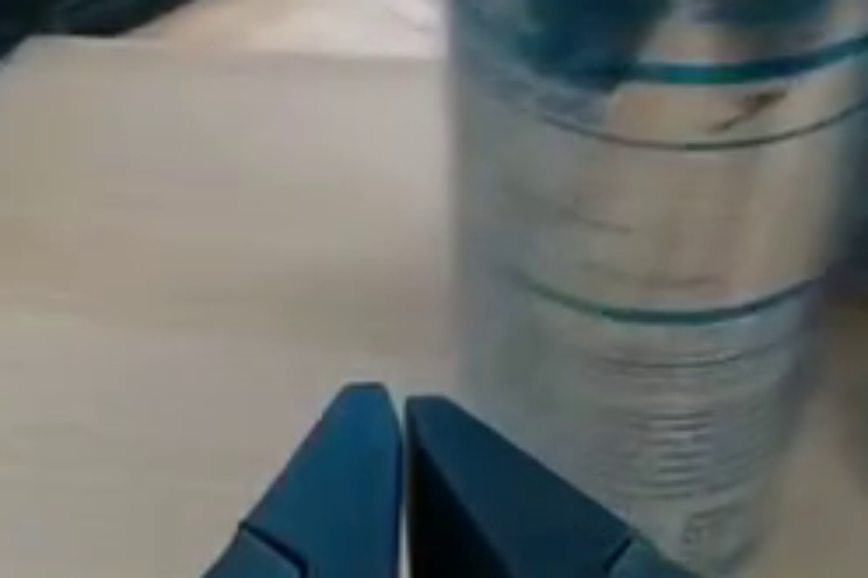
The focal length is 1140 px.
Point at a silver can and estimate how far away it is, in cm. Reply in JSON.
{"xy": [694, 64], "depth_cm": 11.8}
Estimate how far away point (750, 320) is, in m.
0.144
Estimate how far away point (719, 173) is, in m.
0.127
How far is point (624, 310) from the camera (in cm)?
14.2
